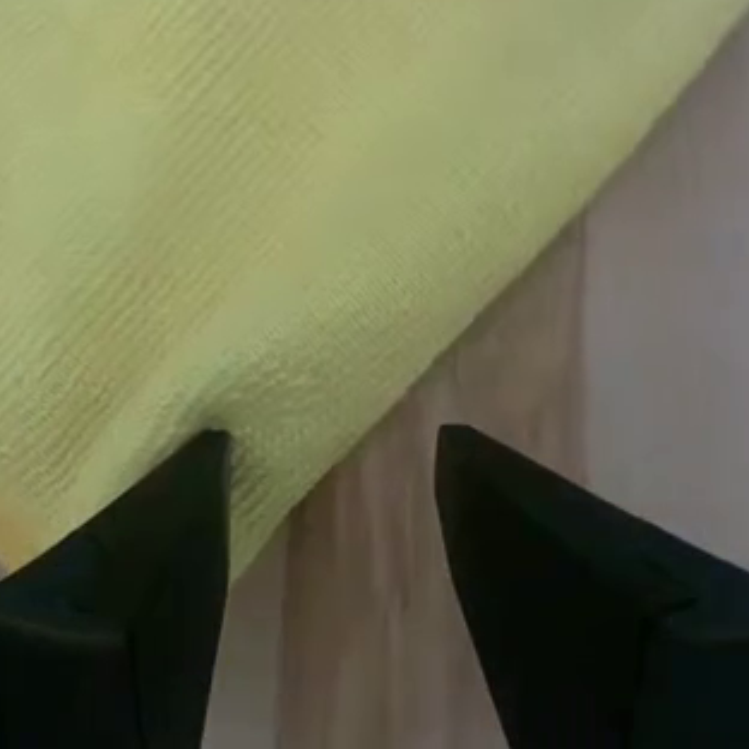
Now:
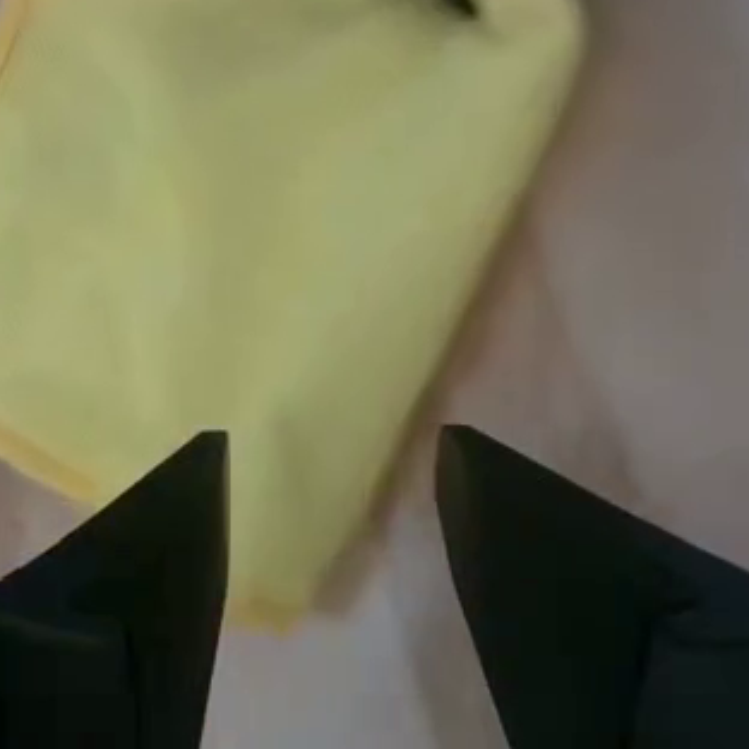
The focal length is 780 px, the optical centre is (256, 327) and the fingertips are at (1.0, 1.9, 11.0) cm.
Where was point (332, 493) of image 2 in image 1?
[301, 459]
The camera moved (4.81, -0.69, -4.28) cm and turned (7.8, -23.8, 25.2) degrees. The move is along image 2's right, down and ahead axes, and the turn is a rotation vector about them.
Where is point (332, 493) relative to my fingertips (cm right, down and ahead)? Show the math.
In image 1: (301, 459)
Lens distortion: small
With the camera's turn undone = (301, 459) rotated by (-7.8, 23.8, -25.2) degrees = (743, 479)
Parallax in x = 743 - 332 = 411 px
Pixels from centre = 743 - 256 = 487 px
Depth = (focal length * move right - pixels from centre * move ahead) / parallax = (780 * 4.81 - 487 * (-4.28)) / 411 = (3751.8 - (-2084.36)) / 411 = 5836.16 / 411 = 14.2 cm
Right of the camera = (x - centre x) * depth / focal length = (332 - 256) * 14.2 / 780 = 1.4 cm
Down from the camera = (y - centre y) * depth / focal length = (493 - 327) * 14.2 / 780 = 3.0 cm
From the fingertips = (right, down, depth) - fingertips = (1.4, 3.0, 14.2) - (1.0, 1.9, 11.0) = (0.4, 1.1, 3.2) cm
Between the fingers? no
